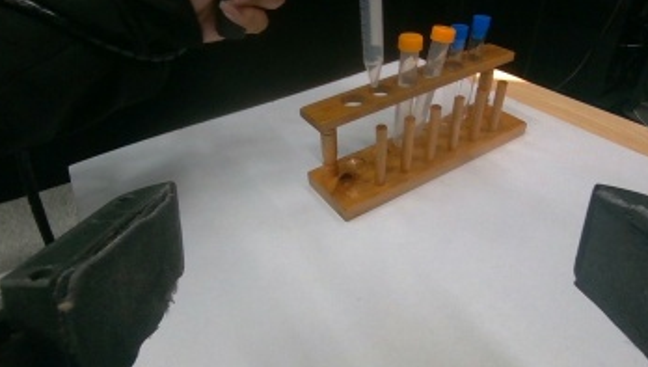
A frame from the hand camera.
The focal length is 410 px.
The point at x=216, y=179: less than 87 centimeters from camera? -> Yes
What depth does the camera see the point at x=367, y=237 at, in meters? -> I'd say 0.338 meters.
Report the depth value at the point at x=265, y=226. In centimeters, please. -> Its depth is about 35.8 centimeters.
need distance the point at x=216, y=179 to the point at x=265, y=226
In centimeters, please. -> approx 9.3 centimeters
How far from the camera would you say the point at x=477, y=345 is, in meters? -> 0.256 meters, roughly.
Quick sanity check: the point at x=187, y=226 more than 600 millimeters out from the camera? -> No
